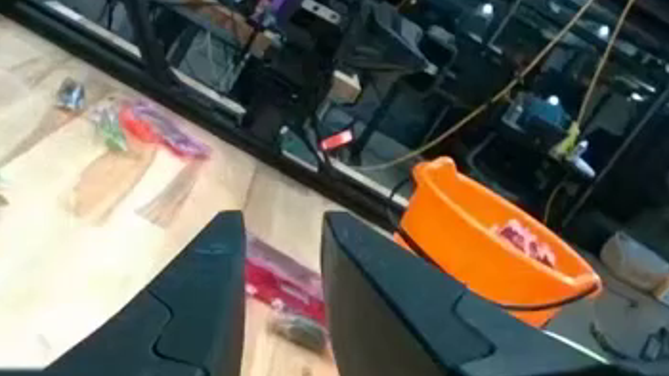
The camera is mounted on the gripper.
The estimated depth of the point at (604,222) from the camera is 14 feet.
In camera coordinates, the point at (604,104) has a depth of 13 feet.
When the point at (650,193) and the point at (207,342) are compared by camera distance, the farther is the point at (650,193).
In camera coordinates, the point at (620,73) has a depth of 13 feet.
